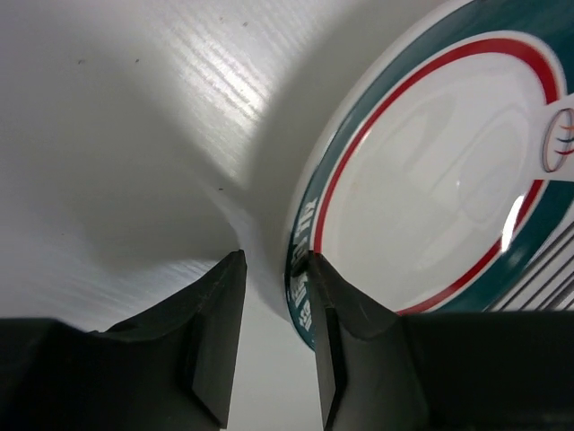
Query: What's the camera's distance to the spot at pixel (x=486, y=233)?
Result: 19.7cm.
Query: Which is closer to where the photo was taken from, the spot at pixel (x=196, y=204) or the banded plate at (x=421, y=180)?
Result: The spot at pixel (x=196, y=204).
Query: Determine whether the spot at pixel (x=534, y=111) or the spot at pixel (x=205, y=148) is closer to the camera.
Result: The spot at pixel (x=205, y=148).
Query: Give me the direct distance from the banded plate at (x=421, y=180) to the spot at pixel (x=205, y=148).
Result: 9.8cm.
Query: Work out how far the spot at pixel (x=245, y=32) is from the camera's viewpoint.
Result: 10.9cm.
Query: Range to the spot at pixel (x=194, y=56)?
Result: 10.6cm.
